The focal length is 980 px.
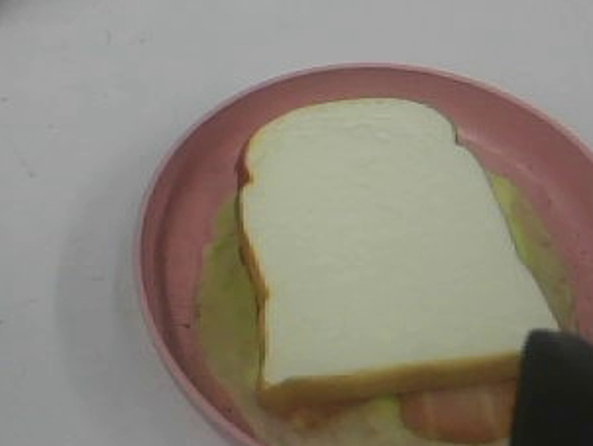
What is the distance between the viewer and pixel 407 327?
360 millimetres

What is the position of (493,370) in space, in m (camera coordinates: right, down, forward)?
(0.070, 0.052, 0.360)

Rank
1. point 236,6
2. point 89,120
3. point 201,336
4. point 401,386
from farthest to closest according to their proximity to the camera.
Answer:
1. point 236,6
2. point 89,120
3. point 201,336
4. point 401,386

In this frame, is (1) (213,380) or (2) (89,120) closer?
(1) (213,380)

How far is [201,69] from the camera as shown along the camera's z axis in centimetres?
50.7

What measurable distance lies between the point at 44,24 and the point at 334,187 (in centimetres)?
22.2

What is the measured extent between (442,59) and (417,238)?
16.7 cm

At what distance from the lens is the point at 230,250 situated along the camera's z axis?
41.7 cm

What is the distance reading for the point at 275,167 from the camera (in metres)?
0.403

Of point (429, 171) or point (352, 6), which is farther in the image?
point (352, 6)

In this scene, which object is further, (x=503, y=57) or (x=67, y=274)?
(x=503, y=57)

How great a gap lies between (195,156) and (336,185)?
0.249 ft

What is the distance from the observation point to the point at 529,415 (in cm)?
11.9

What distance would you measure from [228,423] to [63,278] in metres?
0.110

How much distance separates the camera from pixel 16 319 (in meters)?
0.413

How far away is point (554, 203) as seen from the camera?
44.8 cm

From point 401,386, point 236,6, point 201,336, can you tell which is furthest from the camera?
point 236,6

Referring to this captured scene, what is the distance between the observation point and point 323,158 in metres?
0.407

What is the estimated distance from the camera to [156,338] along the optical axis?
378mm

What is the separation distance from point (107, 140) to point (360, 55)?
14.2 cm

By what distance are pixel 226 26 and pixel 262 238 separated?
18.8cm

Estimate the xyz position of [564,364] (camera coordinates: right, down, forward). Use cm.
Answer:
(2.9, 1.5, 11.0)

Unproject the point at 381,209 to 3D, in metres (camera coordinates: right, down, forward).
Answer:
(0.034, -0.006, 0.391)
